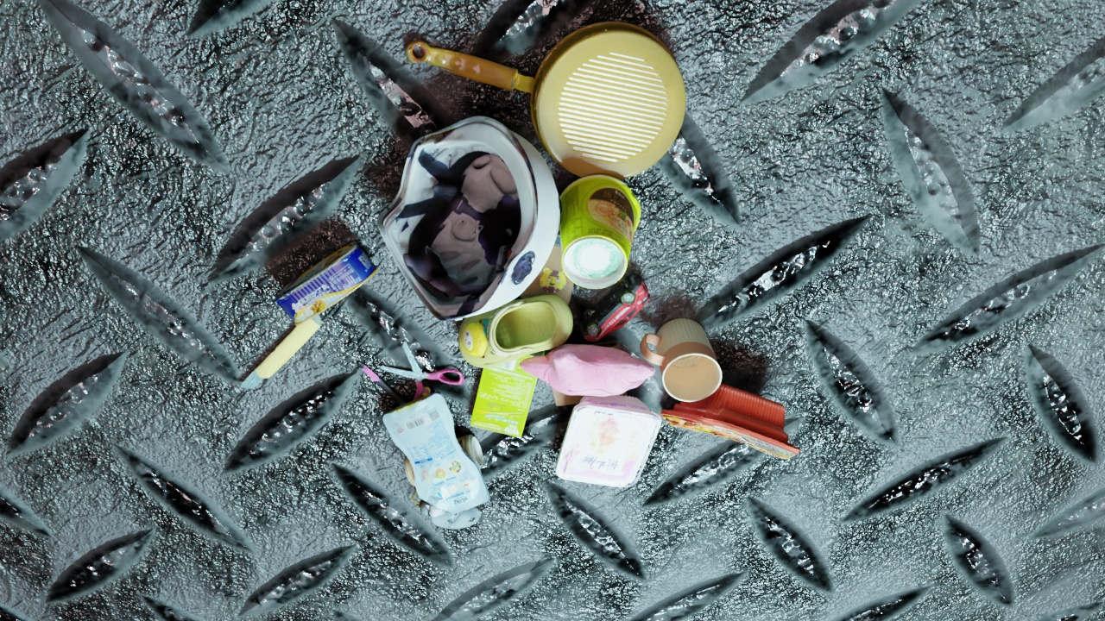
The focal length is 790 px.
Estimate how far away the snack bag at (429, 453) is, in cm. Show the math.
Endpoints: (411, 402), (463, 510)
Actual size: about 18.6 cm
Size in the image = sqrt((463 - 411)^2 + (510 - 402)^2) = 120 px
Distance = focal length * actual size / size in the image = 790 * 18.6 / 120 = 122.5 cm
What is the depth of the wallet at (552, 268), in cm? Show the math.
Endpoints: (559, 235), (519, 297)
Actual size: about 10.3 cm
Size in the image = sqrt((559 - 519)^2 + (297 - 235)^2) = 74 px
Distance = focal length * actual size / size in the image = 790 * 10.3 / 74 = 110.0 cm
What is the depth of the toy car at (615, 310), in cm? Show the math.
Endpoints: (583, 336), (645, 282)
Actual size: about 12.0 cm
Size in the image = sqrt((645 - 583)^2 + (336 - 282)^2) = 82 px
Distance = focal length * actual size / size in the image = 790 * 12.0 / 82 = 115.6 cm
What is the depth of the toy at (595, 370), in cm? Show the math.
Endpoints: (520, 366), (655, 372)
Actual size: about 19.5 cm
Size in the image = sqrt((655 - 520)^2 + (372 - 366)^2) = 135 px
Distance = focal length * actual size / size in the image = 790 * 19.5 / 135 = 114.1 cm
